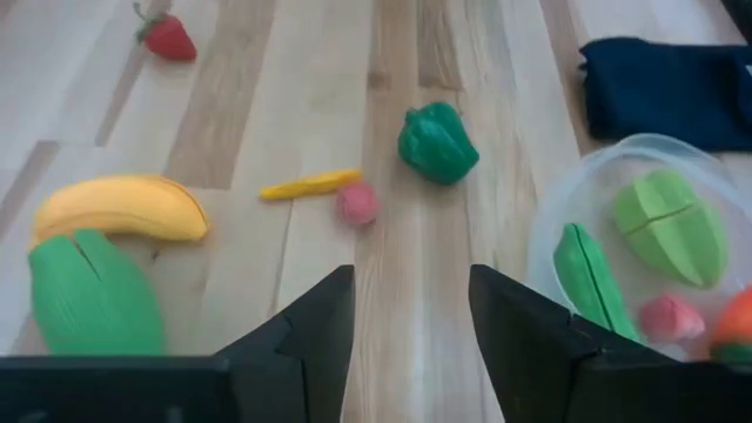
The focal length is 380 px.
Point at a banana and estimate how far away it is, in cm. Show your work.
Location: (115, 205)
Endpoints: (118, 176), (120, 232)
Apparent size = sqrt((120 - 118)**2 + (232 - 176)**2) = 56 px
True size ~ 3.1 cm
Distance = focal length * true size / apparent size = 380 * 3.1 / 56 = 21.0 cm
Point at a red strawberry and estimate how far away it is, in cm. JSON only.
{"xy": [162, 34], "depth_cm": 28.3}
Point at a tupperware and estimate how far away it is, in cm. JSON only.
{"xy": [636, 150], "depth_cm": 25.5}
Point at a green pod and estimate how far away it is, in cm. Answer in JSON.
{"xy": [95, 304], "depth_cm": 17.6}
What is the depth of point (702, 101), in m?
0.338
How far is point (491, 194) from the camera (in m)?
0.280
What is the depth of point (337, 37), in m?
0.340
